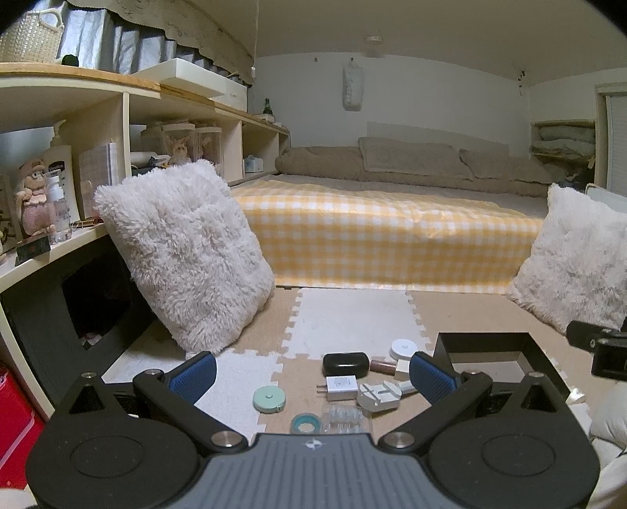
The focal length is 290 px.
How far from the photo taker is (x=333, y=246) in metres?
0.724

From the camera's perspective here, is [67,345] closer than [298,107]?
Yes

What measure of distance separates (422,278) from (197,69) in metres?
0.796

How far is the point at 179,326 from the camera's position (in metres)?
0.468

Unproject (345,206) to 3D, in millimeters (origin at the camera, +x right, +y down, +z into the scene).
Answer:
(78, -191, 685)

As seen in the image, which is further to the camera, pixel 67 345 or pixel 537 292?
pixel 537 292

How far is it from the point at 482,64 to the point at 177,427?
243.0cm

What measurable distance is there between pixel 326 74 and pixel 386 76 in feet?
1.429

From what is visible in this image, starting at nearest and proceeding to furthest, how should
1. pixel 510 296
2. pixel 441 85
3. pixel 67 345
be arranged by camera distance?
pixel 67 345
pixel 510 296
pixel 441 85

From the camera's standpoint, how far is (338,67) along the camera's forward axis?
165.5cm

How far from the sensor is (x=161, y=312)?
0.449 metres

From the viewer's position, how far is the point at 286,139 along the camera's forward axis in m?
1.891

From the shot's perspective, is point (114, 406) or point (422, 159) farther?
point (422, 159)

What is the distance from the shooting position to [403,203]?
73.2 centimetres

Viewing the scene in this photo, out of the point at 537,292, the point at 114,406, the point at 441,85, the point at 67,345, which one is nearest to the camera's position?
the point at 114,406

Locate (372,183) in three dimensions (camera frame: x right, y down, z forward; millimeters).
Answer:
(354, -606, 1629)

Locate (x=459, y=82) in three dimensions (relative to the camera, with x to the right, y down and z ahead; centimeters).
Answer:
(108.9, -151.4, 157.4)

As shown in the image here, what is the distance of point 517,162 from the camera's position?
1641 mm

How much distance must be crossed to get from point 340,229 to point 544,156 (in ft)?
7.094

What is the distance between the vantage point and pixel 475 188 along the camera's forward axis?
5.221 ft

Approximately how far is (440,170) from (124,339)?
1836mm

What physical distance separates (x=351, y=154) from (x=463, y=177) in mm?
733

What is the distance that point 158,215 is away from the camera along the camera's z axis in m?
0.430
